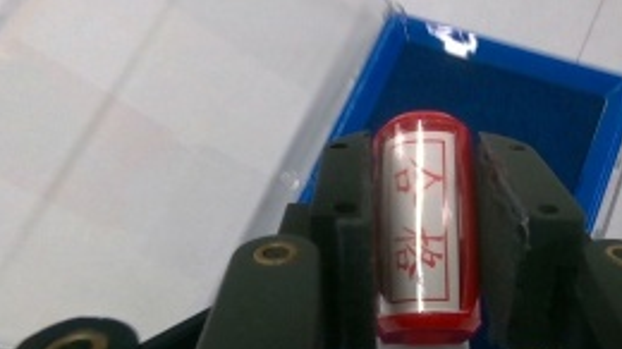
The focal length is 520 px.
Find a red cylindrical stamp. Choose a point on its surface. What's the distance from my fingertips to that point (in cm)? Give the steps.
Where the fingertips would meet: pixel (410, 204), depth ≈ 10.8 cm
Red cylindrical stamp: pixel (427, 254), depth ≈ 10.2 cm
Ahead = object depth - fingertip depth = 10.2 - 10.8 = -0.6 cm
Right of the fingertips ≈ 0.3 cm
Down from the fingertips ≈ 1.0 cm
Total distance = √(ahead² + right² + down²) = √((-0.6)² + 0.3² + 1.0²) = 1.2 cm
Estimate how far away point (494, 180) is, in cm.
9.8
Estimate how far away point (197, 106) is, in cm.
19.0
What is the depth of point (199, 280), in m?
0.17
